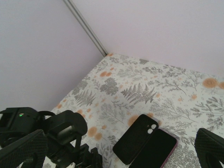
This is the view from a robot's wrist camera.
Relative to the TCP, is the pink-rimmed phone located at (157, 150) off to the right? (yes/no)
Yes

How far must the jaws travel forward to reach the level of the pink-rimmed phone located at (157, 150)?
~8.4 in

